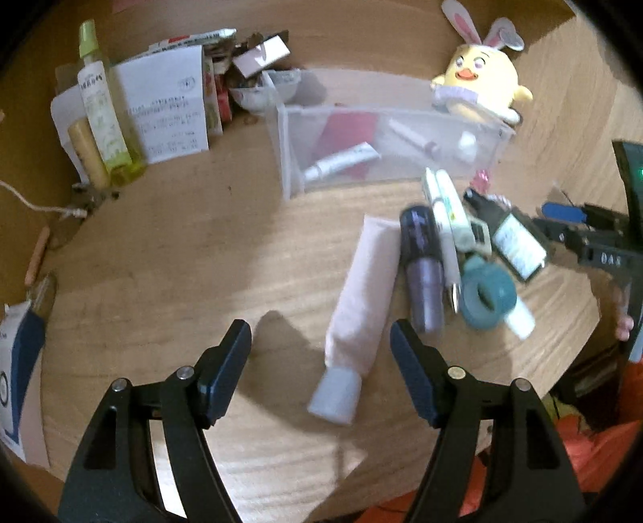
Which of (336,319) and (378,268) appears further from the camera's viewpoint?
(378,268)

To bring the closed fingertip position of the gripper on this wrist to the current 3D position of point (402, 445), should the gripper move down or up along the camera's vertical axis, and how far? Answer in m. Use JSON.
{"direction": "down", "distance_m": 0.060}

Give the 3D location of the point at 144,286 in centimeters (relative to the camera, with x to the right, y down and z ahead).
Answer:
(-12.7, 1.8, 14.5)

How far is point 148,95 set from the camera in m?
0.174

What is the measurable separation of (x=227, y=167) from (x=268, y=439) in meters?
0.237

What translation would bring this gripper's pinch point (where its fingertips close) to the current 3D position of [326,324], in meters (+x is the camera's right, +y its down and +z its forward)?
(0.003, 0.001, 0.007)

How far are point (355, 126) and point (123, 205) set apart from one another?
0.241 m

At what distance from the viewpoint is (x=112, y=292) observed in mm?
138

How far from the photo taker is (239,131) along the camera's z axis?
0.282 meters

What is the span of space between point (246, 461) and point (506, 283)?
16.9cm

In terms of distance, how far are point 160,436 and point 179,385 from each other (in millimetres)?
78

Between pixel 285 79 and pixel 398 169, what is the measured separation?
0.177m

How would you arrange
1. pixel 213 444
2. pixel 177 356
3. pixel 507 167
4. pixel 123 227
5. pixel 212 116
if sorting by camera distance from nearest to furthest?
pixel 213 444 → pixel 177 356 → pixel 123 227 → pixel 212 116 → pixel 507 167

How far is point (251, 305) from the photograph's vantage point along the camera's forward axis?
0.142 m

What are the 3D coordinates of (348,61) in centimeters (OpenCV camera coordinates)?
(4.6, -34.9, 32.7)

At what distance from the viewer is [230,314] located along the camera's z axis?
0.138m

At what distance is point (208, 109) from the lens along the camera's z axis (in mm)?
248

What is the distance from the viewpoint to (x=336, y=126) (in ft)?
0.513

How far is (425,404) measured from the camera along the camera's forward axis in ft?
0.216

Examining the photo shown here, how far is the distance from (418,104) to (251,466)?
439 millimetres

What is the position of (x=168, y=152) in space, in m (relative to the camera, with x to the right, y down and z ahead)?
(-0.188, -0.134, 0.241)

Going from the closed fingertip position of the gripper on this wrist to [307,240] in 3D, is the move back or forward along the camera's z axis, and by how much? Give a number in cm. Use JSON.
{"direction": "forward", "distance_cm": 4.3}

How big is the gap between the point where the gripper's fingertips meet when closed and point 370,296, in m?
0.032

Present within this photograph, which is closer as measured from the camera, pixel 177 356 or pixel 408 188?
pixel 177 356

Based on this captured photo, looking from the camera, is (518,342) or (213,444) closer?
(213,444)

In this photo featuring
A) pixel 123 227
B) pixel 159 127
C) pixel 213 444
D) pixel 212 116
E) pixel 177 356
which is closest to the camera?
pixel 213 444

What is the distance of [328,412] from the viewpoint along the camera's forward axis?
3.59 inches
